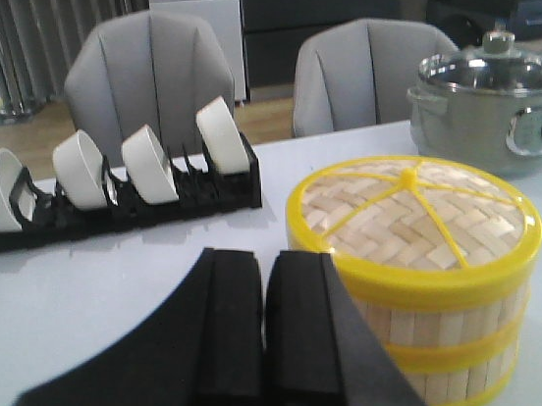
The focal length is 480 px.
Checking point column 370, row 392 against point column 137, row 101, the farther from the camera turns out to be point column 137, row 101.
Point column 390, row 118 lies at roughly 46 inches from the camera.
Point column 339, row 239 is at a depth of 16 inches.
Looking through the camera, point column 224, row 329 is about 3 inches away.
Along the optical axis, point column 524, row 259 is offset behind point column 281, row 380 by 12 inches.
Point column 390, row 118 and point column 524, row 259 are 33 inches apart.
